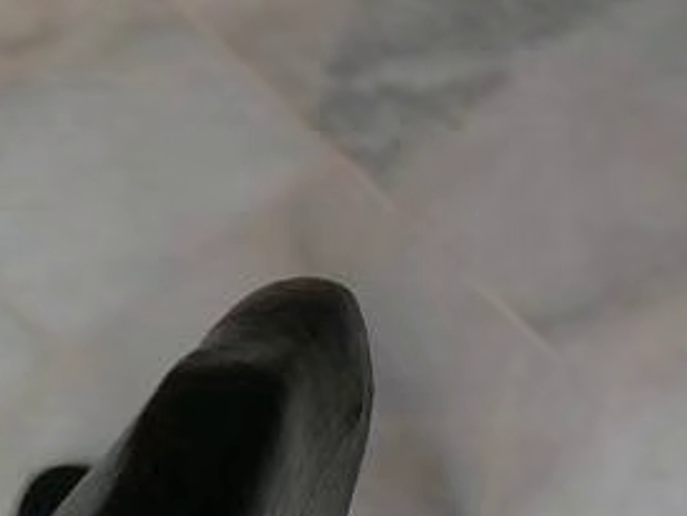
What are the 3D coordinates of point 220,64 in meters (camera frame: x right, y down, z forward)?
(-0.084, -0.136, 0.730)

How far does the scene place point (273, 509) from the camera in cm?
6.7

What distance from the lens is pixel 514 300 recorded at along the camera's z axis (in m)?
0.654

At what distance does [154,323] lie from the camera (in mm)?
699

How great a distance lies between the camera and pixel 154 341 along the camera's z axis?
696 mm

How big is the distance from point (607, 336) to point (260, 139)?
0.882ft

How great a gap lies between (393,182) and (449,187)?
37mm

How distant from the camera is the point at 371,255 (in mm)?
678

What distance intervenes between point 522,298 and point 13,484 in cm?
35.1

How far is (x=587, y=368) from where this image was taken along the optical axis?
63.7 cm

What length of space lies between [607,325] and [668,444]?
0.271 ft

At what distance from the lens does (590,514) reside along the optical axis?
2.036 ft

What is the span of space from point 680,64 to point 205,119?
32.8cm

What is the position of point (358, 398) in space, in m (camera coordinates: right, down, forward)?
(0.002, 0.013, 0.097)

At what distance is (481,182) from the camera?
0.671 metres

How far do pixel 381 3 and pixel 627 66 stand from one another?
0.583ft

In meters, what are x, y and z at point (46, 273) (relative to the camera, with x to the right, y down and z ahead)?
(-0.197, 0.010, 0.721)

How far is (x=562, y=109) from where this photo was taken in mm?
670
